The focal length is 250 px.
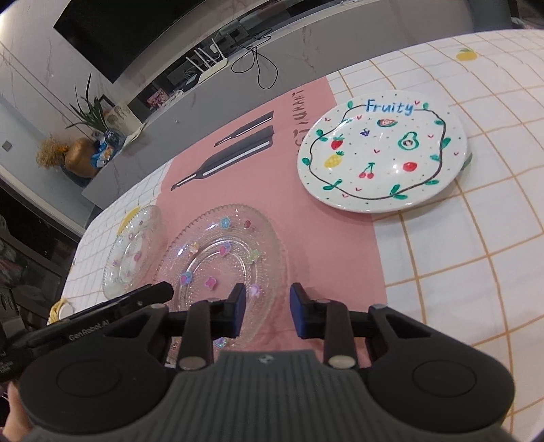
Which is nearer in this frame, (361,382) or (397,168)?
(361,382)

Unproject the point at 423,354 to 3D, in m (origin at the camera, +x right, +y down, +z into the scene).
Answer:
(0.042, 0.034, 0.053)

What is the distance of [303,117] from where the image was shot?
0.272 metres

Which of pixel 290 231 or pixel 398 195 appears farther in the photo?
pixel 290 231

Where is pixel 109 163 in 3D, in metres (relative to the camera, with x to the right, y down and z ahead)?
(-1.187, -0.497, 1.592)

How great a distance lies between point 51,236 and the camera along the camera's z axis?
2.054 m

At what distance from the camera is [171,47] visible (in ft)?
3.826

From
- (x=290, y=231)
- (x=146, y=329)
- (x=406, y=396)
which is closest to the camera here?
(x=406, y=396)

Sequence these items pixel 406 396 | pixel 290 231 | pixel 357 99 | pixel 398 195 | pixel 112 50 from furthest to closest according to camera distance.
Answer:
1. pixel 112 50
2. pixel 357 99
3. pixel 290 231
4. pixel 398 195
5. pixel 406 396

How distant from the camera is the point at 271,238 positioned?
203mm

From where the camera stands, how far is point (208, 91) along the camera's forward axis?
1.202 metres

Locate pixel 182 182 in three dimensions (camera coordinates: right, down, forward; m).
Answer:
(-0.125, -0.068, 0.352)

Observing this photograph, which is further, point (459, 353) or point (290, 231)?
point (290, 231)

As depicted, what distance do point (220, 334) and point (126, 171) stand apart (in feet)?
6.418

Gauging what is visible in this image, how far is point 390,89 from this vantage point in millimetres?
222

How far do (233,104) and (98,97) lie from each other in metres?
1.075

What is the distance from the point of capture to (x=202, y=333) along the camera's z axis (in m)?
0.071

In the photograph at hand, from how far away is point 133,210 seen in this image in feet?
1.381

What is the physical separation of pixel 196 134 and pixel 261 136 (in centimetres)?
130.5

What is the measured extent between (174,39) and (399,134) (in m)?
1.558

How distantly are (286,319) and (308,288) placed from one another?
0.025m

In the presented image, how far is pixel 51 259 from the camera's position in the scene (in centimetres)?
204.0

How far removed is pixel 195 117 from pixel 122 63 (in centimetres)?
63.9
